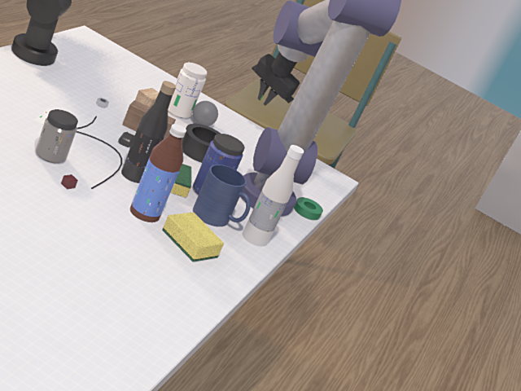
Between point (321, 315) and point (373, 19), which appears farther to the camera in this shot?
point (321, 315)

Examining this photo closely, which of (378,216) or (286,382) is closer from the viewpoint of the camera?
(286,382)

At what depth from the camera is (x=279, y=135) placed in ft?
6.952

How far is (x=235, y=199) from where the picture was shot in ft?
6.593

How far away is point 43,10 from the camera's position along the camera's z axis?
2.293 metres

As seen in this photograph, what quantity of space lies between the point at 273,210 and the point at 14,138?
57.2 centimetres

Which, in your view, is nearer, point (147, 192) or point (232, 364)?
point (147, 192)

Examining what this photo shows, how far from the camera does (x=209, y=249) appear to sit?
188.5cm

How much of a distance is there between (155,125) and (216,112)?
437 mm

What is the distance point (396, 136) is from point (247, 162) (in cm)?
285.1

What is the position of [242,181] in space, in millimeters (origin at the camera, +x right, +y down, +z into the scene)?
(-39, -31, 2038)

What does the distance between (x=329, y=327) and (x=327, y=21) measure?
57.62 inches

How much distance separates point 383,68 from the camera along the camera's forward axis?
3505 mm

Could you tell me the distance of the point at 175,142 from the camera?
6.130ft

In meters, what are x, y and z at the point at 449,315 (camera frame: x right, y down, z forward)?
(0.730, 0.463, 3.650)

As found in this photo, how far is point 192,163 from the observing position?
88.10 inches

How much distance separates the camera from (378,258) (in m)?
3.819
